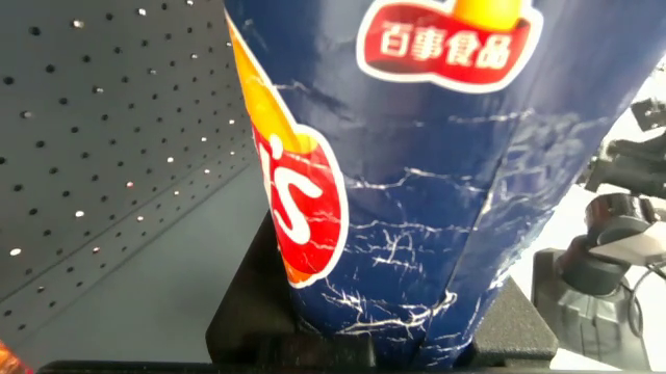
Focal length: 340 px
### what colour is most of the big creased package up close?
It's mostly dark blue.

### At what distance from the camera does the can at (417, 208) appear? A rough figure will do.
2 inches

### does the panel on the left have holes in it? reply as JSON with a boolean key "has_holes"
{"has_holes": true}

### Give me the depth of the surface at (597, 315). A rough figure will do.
20 inches

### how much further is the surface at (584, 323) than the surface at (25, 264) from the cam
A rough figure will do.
9 inches

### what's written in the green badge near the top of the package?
The badge is red; it reads 百事食品.

